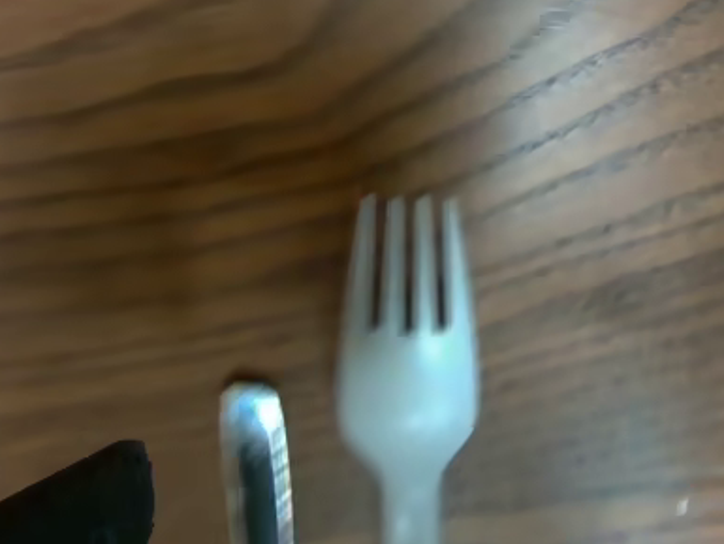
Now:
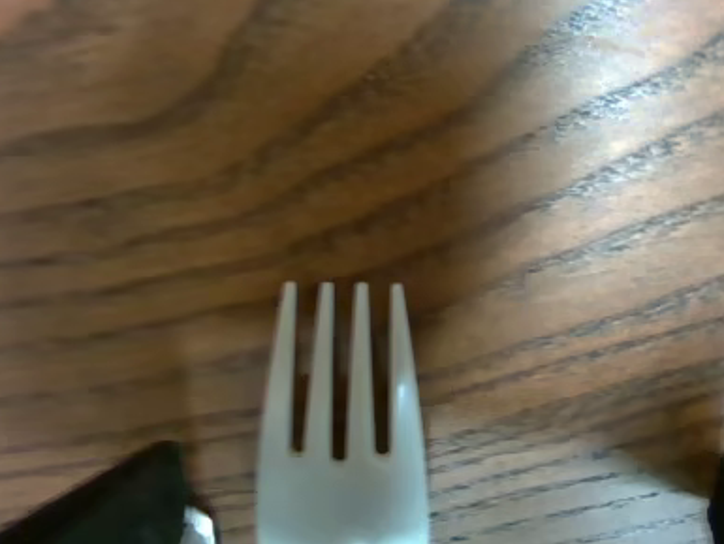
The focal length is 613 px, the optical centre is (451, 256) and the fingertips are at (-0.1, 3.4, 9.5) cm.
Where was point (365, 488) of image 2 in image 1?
[429, 359]
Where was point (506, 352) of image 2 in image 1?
[531, 252]
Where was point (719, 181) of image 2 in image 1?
[694, 114]
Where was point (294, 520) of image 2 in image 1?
[372, 387]
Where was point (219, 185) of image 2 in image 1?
[312, 120]
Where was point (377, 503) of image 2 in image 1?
[438, 373]
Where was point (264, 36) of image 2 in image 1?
[352, 5]
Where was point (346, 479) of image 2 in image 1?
[414, 351]
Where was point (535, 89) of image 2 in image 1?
[555, 44]
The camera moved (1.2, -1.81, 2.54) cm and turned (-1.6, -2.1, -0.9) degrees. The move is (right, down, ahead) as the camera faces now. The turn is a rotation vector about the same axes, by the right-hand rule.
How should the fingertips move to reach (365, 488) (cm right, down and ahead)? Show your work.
Same point in image 1: (429, 359)
Lens distortion: small
Corrected for the turn = (429, 359) rotated by (1.6, 2.1, 0.9) degrees = (450, 341)
Parallax in y = 341 - 488 = -147 px
Pixels from centre = 341 - 256 = 85 px
Depth = (focal length × move down - pixels from centre × move ahead) / parallax = (613 × (-1.81) - 85 × 2.54) / (-147) = (-1109.53 - 215.9) / (-147) = -1325.43 / (-147) = 9.0 cm
Right of the camera = (x - centre x) × depth / focal length = (365 - 451) × 9.0 / 613 = -1.3 cm
Down from the camera = (y - centre y) × depth / focal length = (488 - 256) × 9.0 / 613 = 3.4 cm
Offset = (right, down, depth) - fingertips = (-1.3, 3.4, 9.0) - (-0.1, 3.4, 9.5) = (-1.2, 0.0, -0.5) cm
Would closing now pinch that exact spot? yes
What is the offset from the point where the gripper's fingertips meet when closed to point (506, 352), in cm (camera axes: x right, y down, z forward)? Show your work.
Same point in image 1: (531, 252)
Lens distortion: small
Corrected for the turn = (531, 252) rotated by (1.6, 2.1, 0.9) degrees = (554, 236)
Parallax in y = 236 - 352 = -116 px
Pixels from centre = 236 - 256 = -20 px
Depth = (focal length × move down - pixels from centre × move ahead) / parallax = (613 × (-1.81) - (-20) × 2.54) / (-116) = (-1109.53 - (-50.8)) / (-116) = -1058.73 / (-116) = 9.1 cm
Right of the camera = (x - centre x) × depth / focal length = (506 - 451) × 9.1 / 613 = 0.8 cm
Down from the camera = (y - centre y) × depth / focal length = (352 - 256) × 9.1 / 613 = 1.4 cm
Offset = (right, down, depth) - fingertips = (0.8, 1.4, 9.1) - (-0.1, 3.4, 9.5) = (0.9, -2.0, -0.4) cm
Would closing now pinch that exact spot? no
